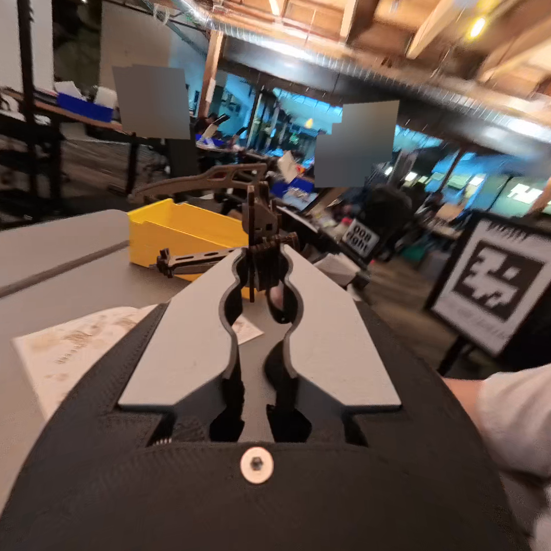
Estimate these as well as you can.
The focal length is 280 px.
From the camera, how far is the grey table seen at 26,264? 44 cm
Check: the printed sheet seen at 79,343 nearer than 15 cm to camera? Reply YES or NO. NO
What's the camera depth reading for pixel 324,3? 464 cm
